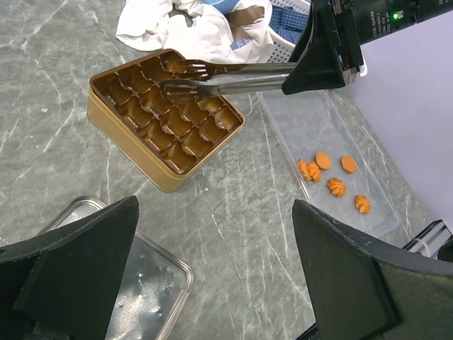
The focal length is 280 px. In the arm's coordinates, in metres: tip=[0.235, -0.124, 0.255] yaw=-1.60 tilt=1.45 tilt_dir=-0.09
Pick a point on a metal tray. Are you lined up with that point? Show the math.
Metal tray: pixel (158, 281)
Where the gripper would land if it went straight down: (131, 280)
Offset right in the picture ≈ 0.033 m
Offset up in the picture ≈ 0.002 m
Picture right, in the arm's axes = (cos(yaw), sin(yaw)) = (cos(-1.60), sin(-1.60)) = (-0.029, -1.000)
Picture up, in the arm's axes = (-sin(yaw), cos(yaw)) = (1.000, -0.029)
Move = offset right * picture right + offset up * picture up = 0.033 * (-0.029, -1.000) + 0.002 * (1.000, -0.029) = (0.001, -0.033) m
Target = tip + move = (0.235, -0.124) + (0.001, -0.033) = (0.236, -0.157) m
Distance to move = sqrt(0.001^2 + (-0.033)^2) = 0.033 m
Lined up (within 0.02 m)? 0.033 >= 0.02, so no
